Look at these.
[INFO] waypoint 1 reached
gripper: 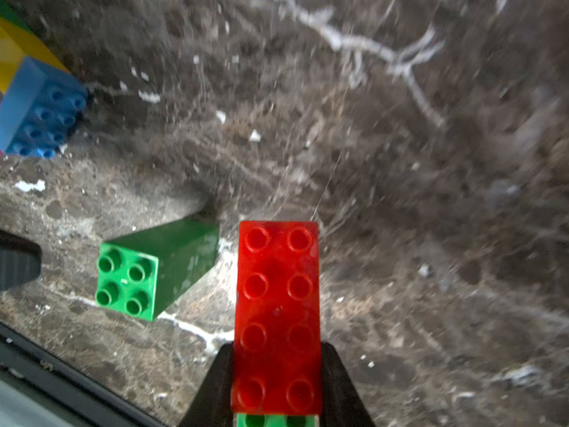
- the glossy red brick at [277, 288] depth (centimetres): 8.7
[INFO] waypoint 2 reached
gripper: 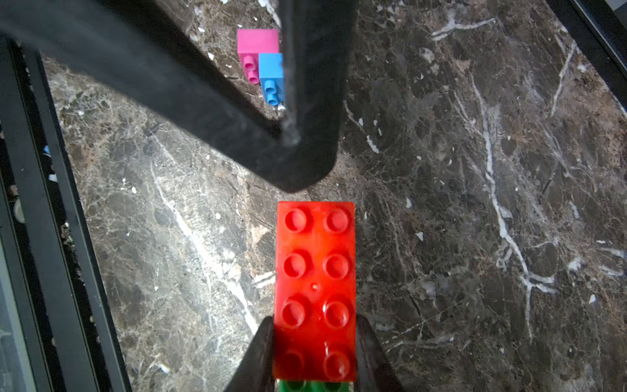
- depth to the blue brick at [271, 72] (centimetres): 16.7
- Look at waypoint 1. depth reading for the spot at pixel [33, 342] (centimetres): 21.8
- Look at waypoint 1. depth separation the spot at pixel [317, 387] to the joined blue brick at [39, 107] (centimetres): 7.9
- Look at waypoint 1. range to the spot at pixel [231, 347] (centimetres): 8.7
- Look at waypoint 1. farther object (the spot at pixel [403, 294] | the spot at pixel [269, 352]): spot at pixel [403, 294]
